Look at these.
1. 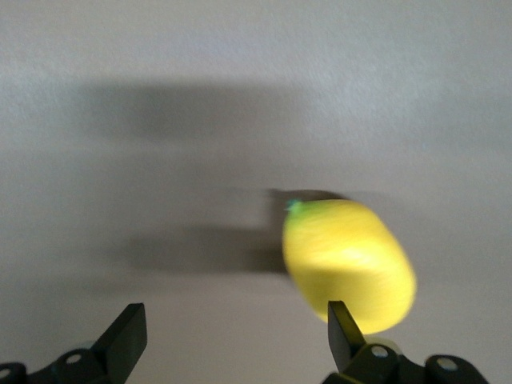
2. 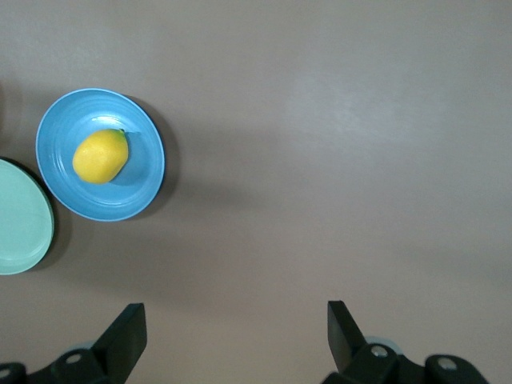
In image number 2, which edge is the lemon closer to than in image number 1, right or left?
left

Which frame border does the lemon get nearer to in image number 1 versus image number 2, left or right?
right

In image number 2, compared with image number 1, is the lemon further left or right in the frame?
left

